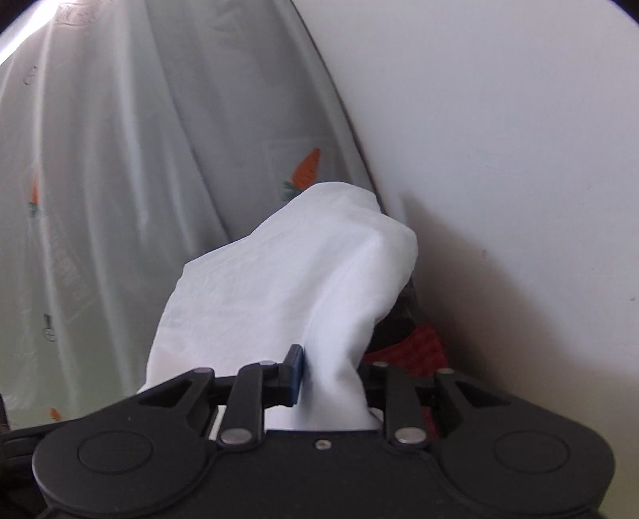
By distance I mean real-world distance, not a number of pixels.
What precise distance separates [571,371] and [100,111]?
0.495 m

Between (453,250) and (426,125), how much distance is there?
0.097 meters

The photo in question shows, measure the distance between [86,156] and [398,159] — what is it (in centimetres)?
36.1

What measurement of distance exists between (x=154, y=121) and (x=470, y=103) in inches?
11.59

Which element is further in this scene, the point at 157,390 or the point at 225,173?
the point at 225,173

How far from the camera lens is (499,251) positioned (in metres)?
0.156

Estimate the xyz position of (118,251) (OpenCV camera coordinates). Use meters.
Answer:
(-0.263, -0.030, 0.309)

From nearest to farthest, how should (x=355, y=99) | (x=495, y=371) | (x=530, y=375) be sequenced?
(x=530, y=375) < (x=495, y=371) < (x=355, y=99)

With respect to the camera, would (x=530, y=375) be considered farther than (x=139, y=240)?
No

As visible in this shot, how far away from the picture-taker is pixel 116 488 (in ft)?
0.105

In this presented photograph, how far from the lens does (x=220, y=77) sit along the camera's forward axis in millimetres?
257

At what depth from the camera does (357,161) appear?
32.8 centimetres

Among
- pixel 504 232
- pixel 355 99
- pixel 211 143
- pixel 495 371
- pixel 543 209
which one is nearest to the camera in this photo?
pixel 543 209

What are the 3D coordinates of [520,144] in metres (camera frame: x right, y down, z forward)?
(0.085, -0.057, 0.100)

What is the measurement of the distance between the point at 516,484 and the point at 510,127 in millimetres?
130

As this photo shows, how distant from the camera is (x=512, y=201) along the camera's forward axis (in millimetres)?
124

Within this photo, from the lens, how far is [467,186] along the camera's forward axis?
0.157 meters

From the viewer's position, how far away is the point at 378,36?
5.82 inches

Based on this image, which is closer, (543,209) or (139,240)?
(543,209)

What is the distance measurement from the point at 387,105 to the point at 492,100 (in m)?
0.111

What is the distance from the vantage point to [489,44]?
81 mm

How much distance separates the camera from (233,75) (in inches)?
10.22

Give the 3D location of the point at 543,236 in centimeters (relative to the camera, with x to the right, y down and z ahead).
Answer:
(10.3, -1.9, 11.2)
